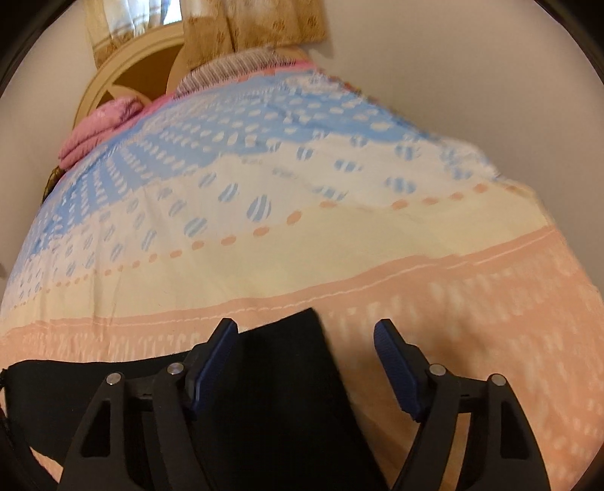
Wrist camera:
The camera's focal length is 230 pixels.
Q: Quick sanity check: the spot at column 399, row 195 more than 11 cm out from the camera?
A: yes
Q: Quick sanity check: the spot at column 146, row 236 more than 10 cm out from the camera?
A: yes
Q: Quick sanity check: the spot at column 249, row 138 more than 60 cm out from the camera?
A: no
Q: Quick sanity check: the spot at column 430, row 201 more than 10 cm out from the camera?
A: yes
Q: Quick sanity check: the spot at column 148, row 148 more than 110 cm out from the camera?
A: no
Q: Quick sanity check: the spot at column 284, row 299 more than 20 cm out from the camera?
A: no
